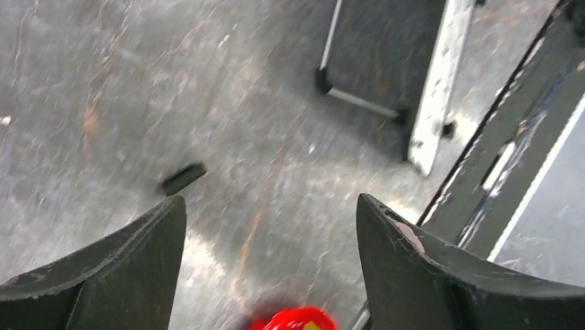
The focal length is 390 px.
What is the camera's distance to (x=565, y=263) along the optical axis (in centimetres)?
56.6

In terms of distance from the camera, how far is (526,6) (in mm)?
488

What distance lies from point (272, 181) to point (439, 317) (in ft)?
0.988

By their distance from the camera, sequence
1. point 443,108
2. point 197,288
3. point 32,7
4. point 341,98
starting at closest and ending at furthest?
point 32,7, point 197,288, point 341,98, point 443,108

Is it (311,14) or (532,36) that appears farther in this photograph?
(532,36)

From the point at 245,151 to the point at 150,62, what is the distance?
112 millimetres

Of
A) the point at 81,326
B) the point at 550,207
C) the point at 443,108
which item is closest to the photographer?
the point at 81,326

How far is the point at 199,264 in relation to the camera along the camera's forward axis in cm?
34.8

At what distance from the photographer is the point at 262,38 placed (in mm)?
350

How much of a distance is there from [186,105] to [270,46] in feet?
0.314

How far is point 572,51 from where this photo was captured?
1.738 ft

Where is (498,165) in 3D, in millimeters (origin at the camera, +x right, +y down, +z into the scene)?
(257, 0, 493)

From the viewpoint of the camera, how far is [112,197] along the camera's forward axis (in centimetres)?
31.2

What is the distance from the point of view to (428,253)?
0.296 feet

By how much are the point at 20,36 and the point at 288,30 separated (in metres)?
0.218

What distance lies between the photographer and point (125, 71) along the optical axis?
30.6 cm

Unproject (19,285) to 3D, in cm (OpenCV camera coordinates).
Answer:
(-5.1, 2.3, 7.0)

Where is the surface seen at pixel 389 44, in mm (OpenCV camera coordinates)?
(101, -127, 408)

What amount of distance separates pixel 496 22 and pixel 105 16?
0.433 meters

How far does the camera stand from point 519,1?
18.93 inches

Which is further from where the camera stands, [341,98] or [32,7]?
[341,98]

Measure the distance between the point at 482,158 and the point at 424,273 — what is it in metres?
0.452

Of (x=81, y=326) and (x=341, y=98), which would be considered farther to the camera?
(x=341, y=98)
